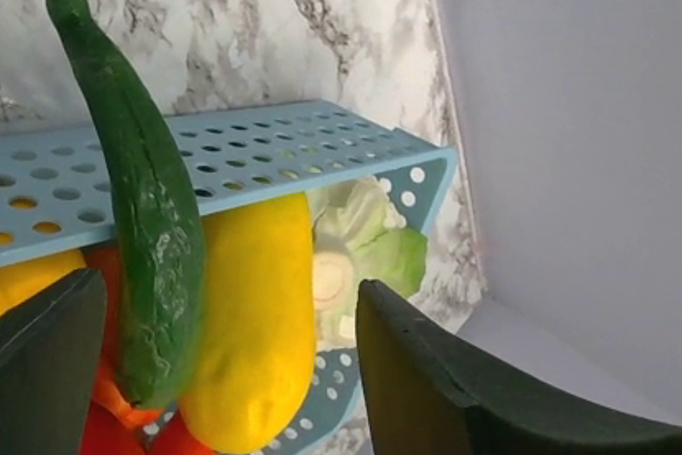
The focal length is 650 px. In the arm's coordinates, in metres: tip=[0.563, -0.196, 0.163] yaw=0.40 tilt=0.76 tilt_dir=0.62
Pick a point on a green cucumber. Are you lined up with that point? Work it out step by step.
Green cucumber: pixel (152, 188)
Spot straight below the gripper: (119, 204)
Offset right in the picture ~ 0.010 m
Offset up in the picture ~ 0.002 m
Picture right, in the arm's axes = (cos(yaw), sin(yaw)) = (cos(0.40), sin(0.40)) = (0.921, 0.389)
Picture up, in the arm's axes = (-sin(yaw), cos(yaw)) = (-0.389, 0.921)
Move = offset right * picture right + offset up * picture up = 0.010 * (0.921, 0.389) + 0.002 * (-0.389, 0.921) = (0.008, 0.006) m
New position = tip + move = (0.563, -0.196) + (0.008, 0.006) = (0.571, -0.190) m
Distance to move = sqrt(0.008**2 + 0.006**2) = 0.010 m
Lined up (within 0.02 m)? 0.010 < 0.02, so yes
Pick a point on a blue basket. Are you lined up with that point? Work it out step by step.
Blue basket: pixel (9, 199)
Spot straight below the gripper: (119, 204)
Offset right in the picture ~ -0.014 m
Offset up in the picture ~ -0.016 m
Picture right, in the arm's axes = (cos(yaw), sin(yaw)) = (cos(0.40), sin(0.40)) = (0.921, 0.389)
Picture up, in the arm's axes = (-sin(yaw), cos(yaw)) = (-0.389, 0.921)
Move = offset right * picture right + offset up * picture up = -0.014 * (0.921, 0.389) + (-0.016) * (-0.389, 0.921) = (-0.007, -0.020) m
New position = tip + move = (0.563, -0.196) + (-0.007, -0.020) = (0.556, -0.216) m
Distance to move = sqrt((-0.007)**2 + (-0.020)**2) = 0.021 m
Lined up (within 0.02 m)? 0.021 >= 0.02, so no
